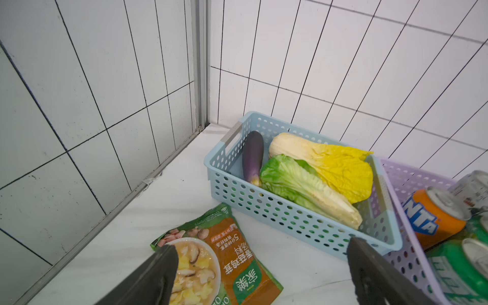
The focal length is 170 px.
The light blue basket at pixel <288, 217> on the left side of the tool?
No
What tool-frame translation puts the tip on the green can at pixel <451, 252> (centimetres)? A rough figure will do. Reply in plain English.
25 centimeters right, 12 centimeters down and 8 centimeters forward to reach the green can at pixel <451, 252>.
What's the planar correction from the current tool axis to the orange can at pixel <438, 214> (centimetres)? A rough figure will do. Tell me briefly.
Go 27 centimeters right and 10 centimeters down.
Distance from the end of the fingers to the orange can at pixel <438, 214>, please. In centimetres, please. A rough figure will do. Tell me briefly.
About 31 centimeters from the orange can at pixel <438, 214>.
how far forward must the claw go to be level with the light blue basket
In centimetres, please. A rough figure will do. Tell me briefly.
About 12 centimeters, forward only.
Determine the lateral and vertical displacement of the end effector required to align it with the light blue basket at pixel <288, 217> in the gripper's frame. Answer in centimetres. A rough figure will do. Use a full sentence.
It's 5 centimeters right and 10 centimeters down in the gripper's frame.
